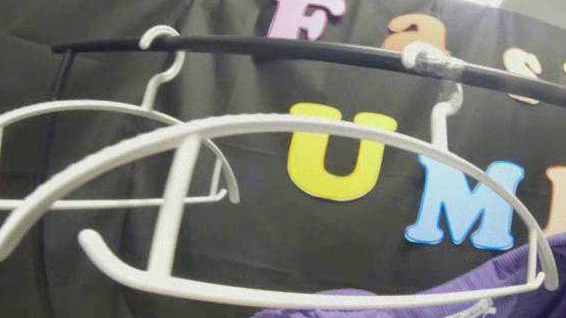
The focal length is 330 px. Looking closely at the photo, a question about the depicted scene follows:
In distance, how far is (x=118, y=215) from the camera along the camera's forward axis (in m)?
1.025

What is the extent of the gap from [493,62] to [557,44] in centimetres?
39.6

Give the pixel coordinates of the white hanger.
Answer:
[240, 211]

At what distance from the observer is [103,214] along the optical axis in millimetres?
979

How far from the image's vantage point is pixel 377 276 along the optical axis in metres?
0.921

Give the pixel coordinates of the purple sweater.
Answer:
[540,302]

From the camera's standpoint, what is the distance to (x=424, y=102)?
107.3cm

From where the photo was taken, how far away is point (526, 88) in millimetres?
195

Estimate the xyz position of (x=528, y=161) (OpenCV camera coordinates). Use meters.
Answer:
(0.841, 0.013, 0.874)

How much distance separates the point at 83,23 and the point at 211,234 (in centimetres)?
94.7

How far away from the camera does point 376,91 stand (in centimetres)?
112.4

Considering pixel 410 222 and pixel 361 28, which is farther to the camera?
pixel 361 28

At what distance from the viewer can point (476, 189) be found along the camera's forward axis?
3.011 ft

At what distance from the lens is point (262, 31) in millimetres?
1249

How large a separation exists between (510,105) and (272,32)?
0.988 meters

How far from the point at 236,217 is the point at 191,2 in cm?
113.3

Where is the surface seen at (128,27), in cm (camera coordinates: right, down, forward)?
(-61.3, -56.5, 104.3)

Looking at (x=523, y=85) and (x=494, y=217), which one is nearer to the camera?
(x=523, y=85)

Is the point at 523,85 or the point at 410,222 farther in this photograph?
the point at 410,222
